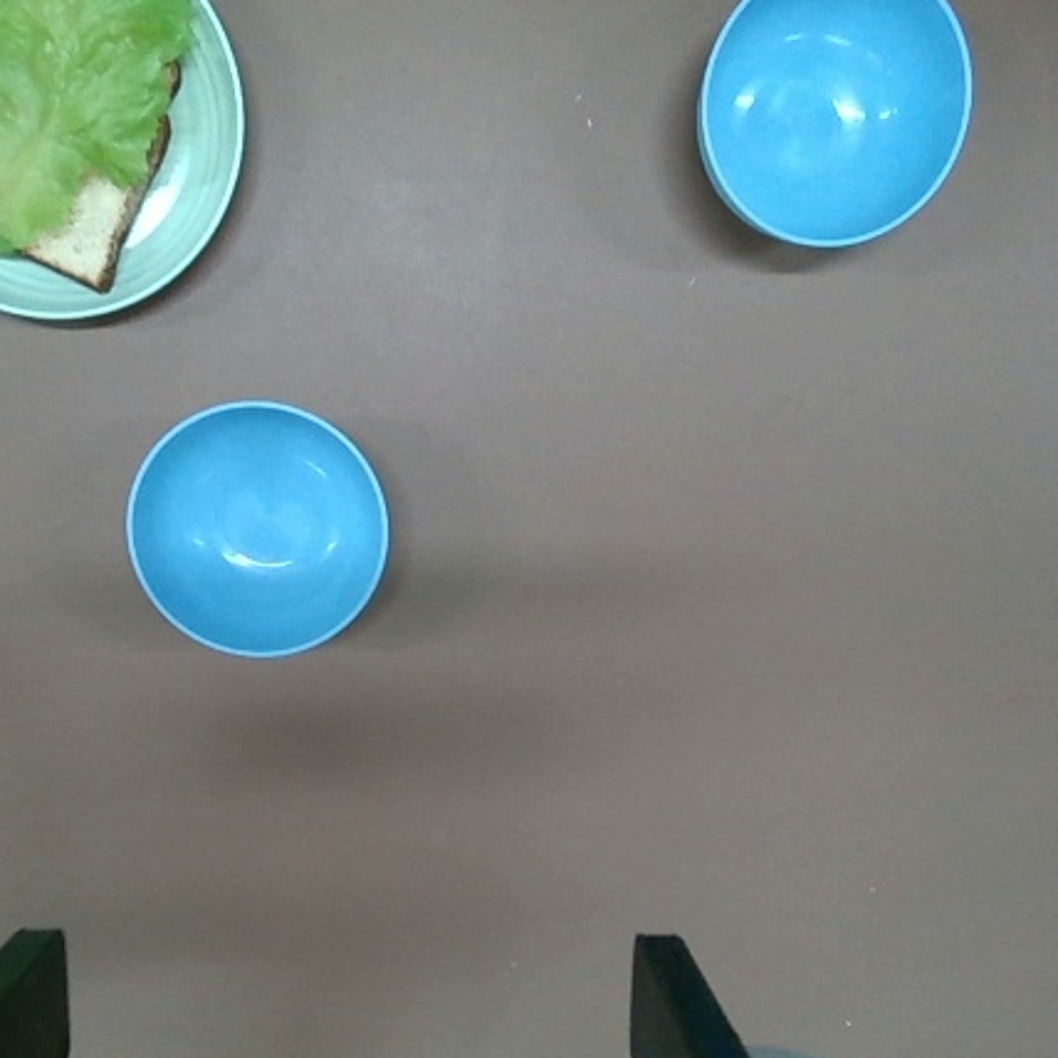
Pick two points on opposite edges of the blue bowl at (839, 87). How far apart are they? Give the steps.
True size ≈ 13.0 cm
Edges: (700, 117), (967, 117)
Apparent size = 967 − 700 = 267 px
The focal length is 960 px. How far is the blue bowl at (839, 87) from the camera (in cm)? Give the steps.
Depth = focal length × true size ÷ apparent size = 960 × 13.0 ÷ 267 = 46.7 cm
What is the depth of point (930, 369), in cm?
54.2
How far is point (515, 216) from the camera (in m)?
0.517
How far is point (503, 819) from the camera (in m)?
0.592
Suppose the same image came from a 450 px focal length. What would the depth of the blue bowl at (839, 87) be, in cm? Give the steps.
Depth = focal length × true size ÷ apparent size = 450 × 13.0 ÷ 267 = 21.9 cm
